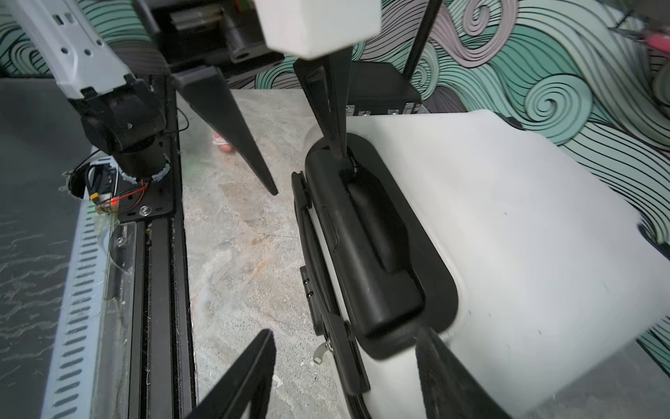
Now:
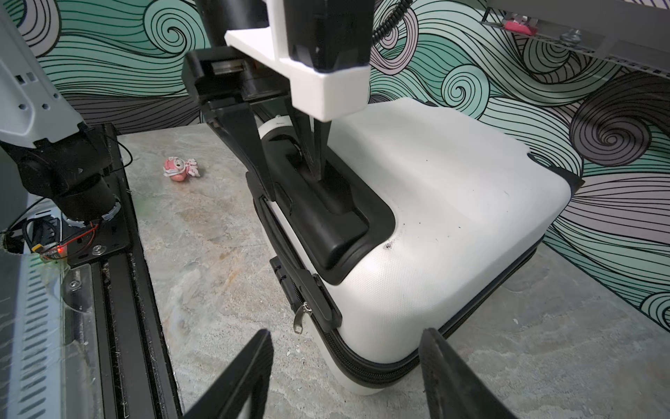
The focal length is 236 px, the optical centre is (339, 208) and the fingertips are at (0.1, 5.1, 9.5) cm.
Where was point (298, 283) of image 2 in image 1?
[328, 328]
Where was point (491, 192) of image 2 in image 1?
[587, 283]
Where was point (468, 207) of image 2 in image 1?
[553, 303]
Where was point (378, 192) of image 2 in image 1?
[440, 251]
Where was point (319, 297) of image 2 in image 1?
[348, 355]
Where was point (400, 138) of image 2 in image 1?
[474, 168]
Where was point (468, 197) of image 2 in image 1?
[555, 288]
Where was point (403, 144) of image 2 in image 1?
[478, 178]
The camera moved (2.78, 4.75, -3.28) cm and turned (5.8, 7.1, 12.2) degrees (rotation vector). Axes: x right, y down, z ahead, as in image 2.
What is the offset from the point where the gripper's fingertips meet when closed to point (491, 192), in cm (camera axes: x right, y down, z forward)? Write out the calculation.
In image 1: (587, 283)
Lens distortion: small, but non-square pixels can throw off triangulation
Depth ≈ 23.7 cm
Right of the camera ≈ 15.3 cm
Down from the camera ≈ -1.4 cm
From the fingertips = (right, down, depth) - fingertips = (15.3, -1.4, 23.7) - (0.1, 5.1, 9.5) = (15.2, -6.5, 14.2) cm
Between the fingers? no
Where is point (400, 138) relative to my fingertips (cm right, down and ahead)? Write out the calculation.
In image 1: (474, 168)
Lens distortion: small, but non-square pixels can throw off triangulation
Depth ≈ 29.4 cm
Right of the camera ≈ 7.5 cm
Down from the camera ≈ -8.1 cm
From the fingertips = (right, down, depth) - fingertips = (7.5, -8.1, 29.4) - (0.1, 5.1, 9.5) = (7.4, -13.2, 19.9) cm
Between the fingers? no
